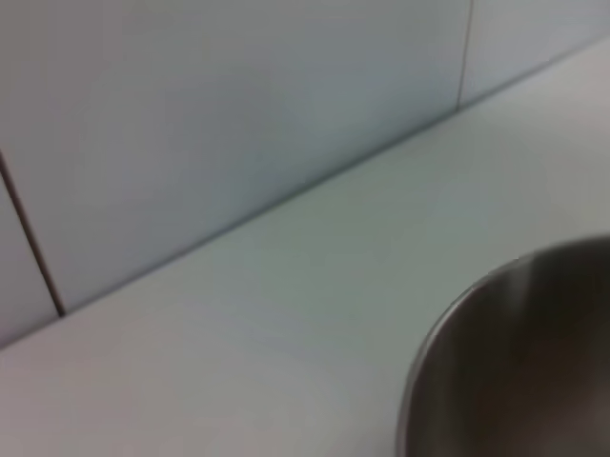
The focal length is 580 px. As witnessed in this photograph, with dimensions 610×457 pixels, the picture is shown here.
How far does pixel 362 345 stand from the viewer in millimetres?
317

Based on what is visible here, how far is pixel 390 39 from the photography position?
44.2 centimetres

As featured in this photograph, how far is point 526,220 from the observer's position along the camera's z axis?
405mm

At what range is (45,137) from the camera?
303 millimetres

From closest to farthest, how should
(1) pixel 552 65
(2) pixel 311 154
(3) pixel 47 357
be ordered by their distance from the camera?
(3) pixel 47 357, (2) pixel 311 154, (1) pixel 552 65

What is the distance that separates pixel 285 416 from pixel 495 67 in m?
0.415

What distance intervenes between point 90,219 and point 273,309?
12.0 cm

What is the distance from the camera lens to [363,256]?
38.0cm

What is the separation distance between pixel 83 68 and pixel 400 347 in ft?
0.727

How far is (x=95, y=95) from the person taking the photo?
1.019 feet

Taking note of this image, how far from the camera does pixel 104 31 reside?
0.298 metres

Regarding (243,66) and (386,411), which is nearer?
(386,411)

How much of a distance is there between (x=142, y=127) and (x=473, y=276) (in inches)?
8.57

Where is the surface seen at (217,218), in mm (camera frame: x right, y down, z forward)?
(-57, -9, 405)

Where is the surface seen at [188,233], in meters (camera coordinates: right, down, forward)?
(-0.075, 0.002, 0.393)

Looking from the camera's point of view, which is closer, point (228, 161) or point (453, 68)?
point (228, 161)

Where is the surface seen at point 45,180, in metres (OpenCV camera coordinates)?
(-0.136, -0.027, 0.314)

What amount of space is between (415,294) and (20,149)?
0.231 m

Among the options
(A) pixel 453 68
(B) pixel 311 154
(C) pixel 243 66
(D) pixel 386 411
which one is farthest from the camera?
(A) pixel 453 68

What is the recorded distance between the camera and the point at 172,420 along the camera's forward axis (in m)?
0.284

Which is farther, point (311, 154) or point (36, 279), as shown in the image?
point (311, 154)

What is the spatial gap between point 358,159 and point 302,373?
0.751 ft

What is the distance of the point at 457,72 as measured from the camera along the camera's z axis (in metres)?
0.519
